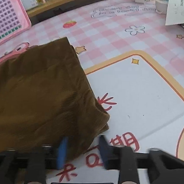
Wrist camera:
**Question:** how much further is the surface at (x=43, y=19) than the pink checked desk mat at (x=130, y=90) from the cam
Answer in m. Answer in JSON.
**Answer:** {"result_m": 0.274}

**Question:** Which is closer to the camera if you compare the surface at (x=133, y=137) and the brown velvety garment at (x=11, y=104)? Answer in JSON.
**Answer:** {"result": "surface at (x=133, y=137)"}

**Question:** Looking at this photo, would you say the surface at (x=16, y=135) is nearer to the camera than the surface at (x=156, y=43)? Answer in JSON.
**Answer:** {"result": true}

